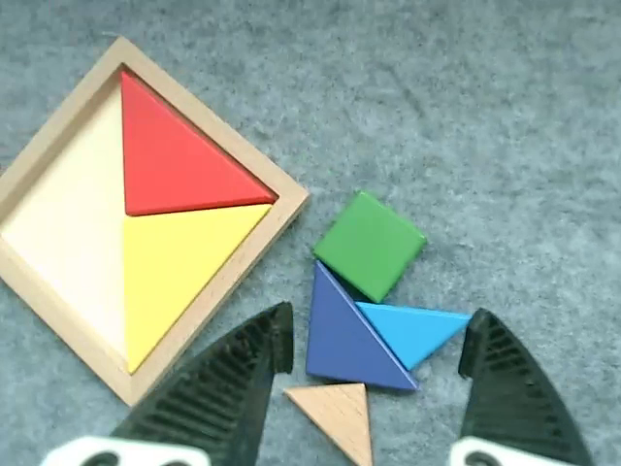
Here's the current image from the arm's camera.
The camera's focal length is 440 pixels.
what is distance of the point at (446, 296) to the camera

~18.4 centimeters

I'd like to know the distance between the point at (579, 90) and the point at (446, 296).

~10.6 centimeters

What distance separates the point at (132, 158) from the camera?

~20.0 centimeters

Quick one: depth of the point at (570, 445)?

~7.7 centimeters

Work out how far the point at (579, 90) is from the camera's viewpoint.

~19.0 centimeters

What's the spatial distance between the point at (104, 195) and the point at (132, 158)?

~2.5 centimeters

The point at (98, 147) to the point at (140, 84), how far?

~3.6 centimeters

